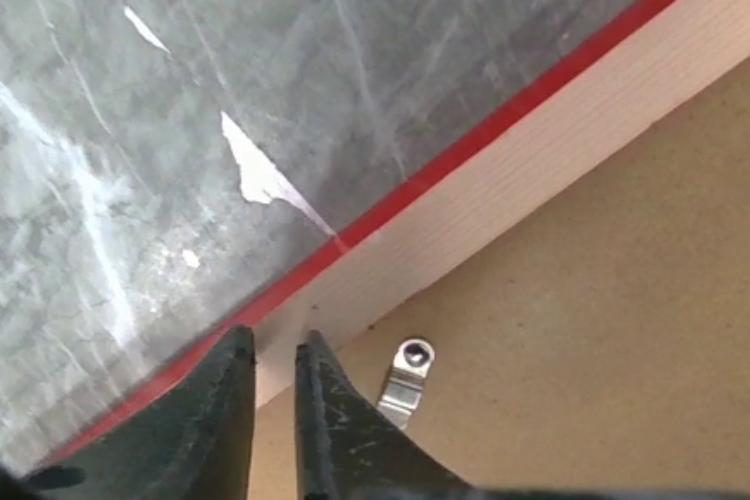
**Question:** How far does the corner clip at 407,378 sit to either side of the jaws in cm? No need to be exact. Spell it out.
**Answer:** Three centimetres right.

